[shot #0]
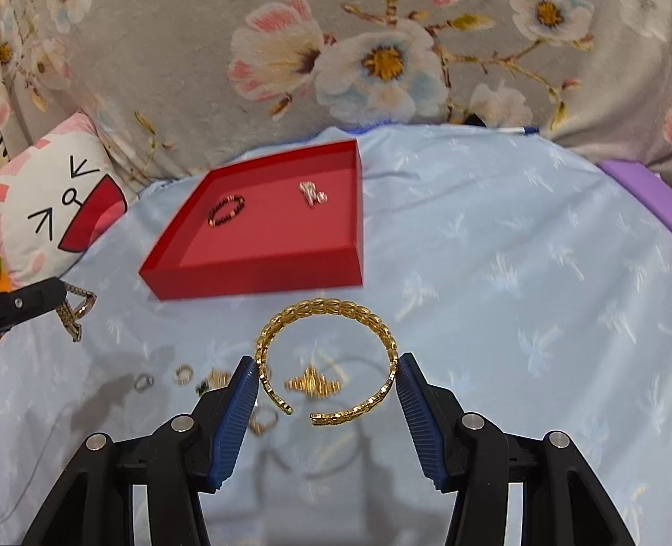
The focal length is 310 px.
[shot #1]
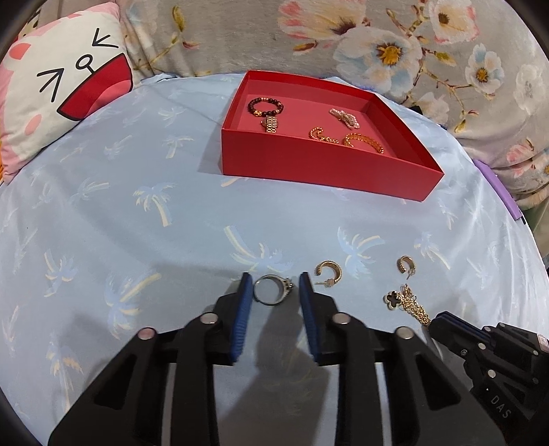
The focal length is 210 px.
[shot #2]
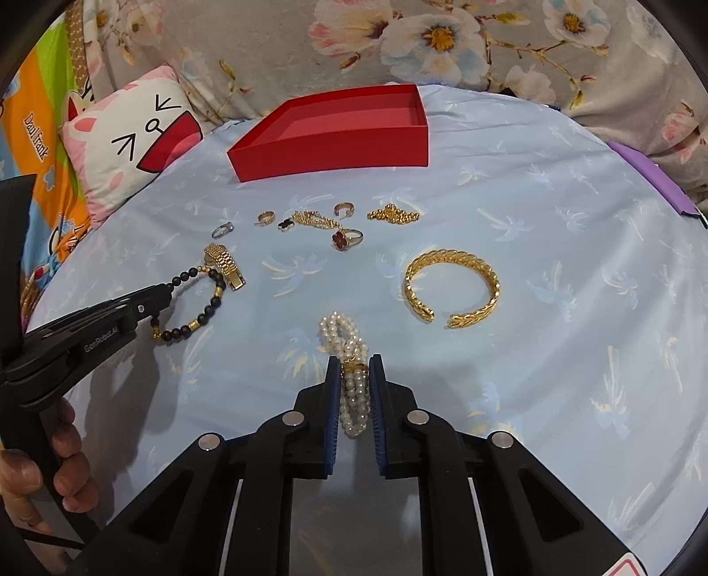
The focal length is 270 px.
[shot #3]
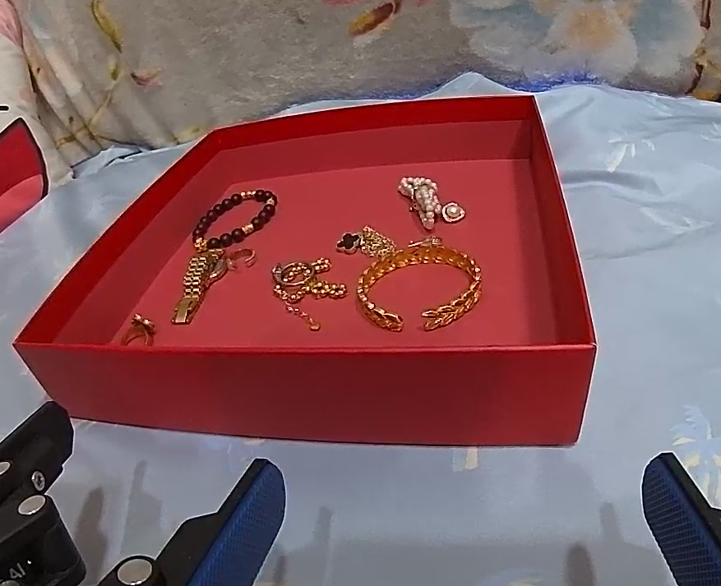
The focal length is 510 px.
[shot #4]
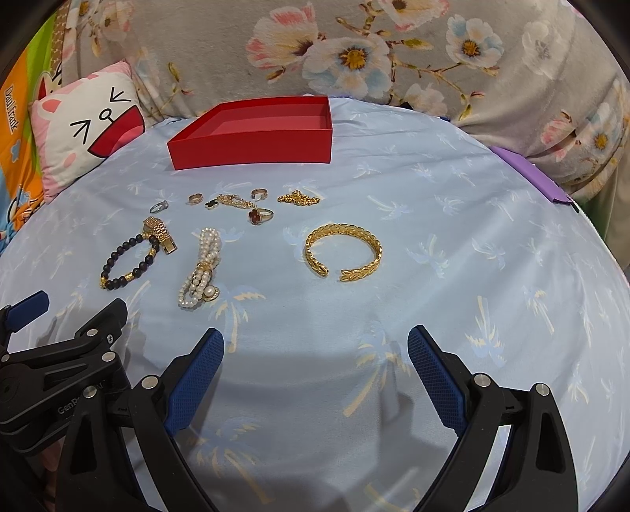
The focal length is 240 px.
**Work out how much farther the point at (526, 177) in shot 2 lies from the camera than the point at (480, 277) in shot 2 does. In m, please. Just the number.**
0.073

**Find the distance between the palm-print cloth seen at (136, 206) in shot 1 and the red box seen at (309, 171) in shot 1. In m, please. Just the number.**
0.157

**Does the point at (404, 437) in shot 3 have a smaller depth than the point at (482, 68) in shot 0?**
Yes

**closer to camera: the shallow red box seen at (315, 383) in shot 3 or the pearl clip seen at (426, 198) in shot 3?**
shallow red box

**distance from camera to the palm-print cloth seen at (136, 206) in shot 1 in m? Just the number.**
0.152

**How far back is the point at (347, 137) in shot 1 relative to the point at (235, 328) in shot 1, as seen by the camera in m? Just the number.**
0.190

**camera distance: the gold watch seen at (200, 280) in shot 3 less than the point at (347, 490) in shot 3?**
No

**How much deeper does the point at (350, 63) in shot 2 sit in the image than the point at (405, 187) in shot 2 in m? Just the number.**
0.182

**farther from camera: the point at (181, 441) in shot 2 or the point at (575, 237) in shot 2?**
point at (575, 237) in shot 2

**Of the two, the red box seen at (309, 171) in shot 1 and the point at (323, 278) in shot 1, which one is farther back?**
red box seen at (309, 171) in shot 1

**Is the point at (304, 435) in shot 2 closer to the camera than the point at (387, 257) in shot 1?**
Yes

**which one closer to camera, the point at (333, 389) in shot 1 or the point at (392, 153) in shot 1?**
point at (333, 389) in shot 1

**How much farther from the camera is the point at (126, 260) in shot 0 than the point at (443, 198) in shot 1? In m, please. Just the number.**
0.177

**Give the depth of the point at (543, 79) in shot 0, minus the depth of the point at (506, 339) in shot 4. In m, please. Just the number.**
0.235

